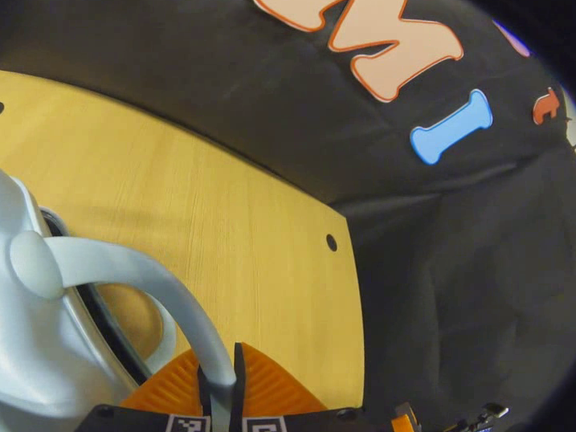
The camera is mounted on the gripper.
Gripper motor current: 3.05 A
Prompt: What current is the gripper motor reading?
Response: 3.05 A

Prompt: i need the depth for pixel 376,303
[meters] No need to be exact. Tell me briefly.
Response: Roughly 0.75m.

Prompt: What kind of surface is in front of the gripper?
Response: It is a light yellowish tabletop with a wood-grain look.

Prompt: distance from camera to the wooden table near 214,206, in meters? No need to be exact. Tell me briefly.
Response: Around 0.44m.

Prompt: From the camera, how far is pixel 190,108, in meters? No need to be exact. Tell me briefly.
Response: It's roughly 0.41m from the lens.

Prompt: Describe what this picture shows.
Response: Orange gripper fingers are at the handle of a pale bluish-white container on a wood-look table, with a dark backdrop behind bearing colourful letter-shaped decorations.

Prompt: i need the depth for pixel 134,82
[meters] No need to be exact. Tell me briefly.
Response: That's 0.33m.

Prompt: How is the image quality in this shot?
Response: The picture is reasonably clear and lit well enough to make out the main things, with dark areas in the corners.

